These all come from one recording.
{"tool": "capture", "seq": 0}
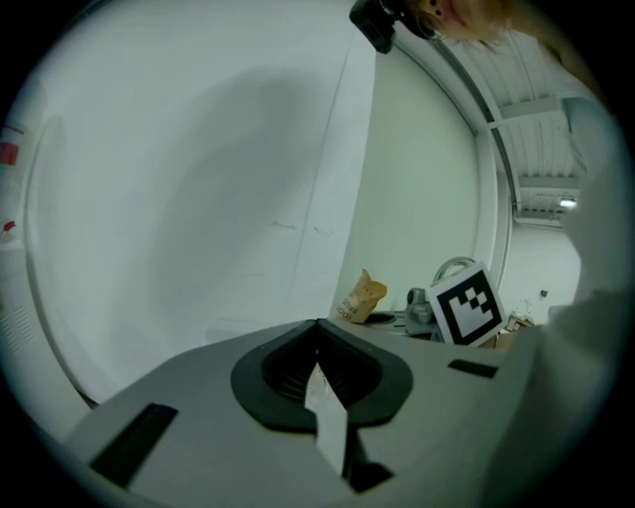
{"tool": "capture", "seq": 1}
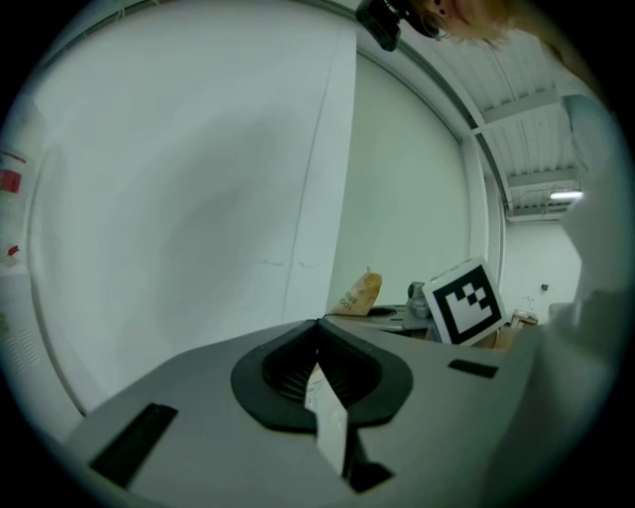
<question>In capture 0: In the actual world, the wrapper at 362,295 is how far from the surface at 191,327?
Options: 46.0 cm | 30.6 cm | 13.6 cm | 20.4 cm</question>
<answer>30.6 cm</answer>
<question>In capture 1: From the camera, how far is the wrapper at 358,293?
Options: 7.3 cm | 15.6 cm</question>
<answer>15.6 cm</answer>
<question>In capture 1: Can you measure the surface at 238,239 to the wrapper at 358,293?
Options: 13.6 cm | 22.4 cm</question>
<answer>22.4 cm</answer>
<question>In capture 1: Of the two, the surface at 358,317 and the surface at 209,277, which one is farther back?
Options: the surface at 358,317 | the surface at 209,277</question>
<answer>the surface at 209,277</answer>
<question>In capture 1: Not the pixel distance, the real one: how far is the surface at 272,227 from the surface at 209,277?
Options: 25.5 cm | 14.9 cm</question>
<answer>14.9 cm</answer>
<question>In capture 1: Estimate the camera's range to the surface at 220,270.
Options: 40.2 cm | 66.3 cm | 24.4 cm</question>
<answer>24.4 cm</answer>
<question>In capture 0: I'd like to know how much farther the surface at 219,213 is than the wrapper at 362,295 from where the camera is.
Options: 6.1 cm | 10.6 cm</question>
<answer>6.1 cm</answer>
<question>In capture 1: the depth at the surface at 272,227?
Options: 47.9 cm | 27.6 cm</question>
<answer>27.6 cm</answer>
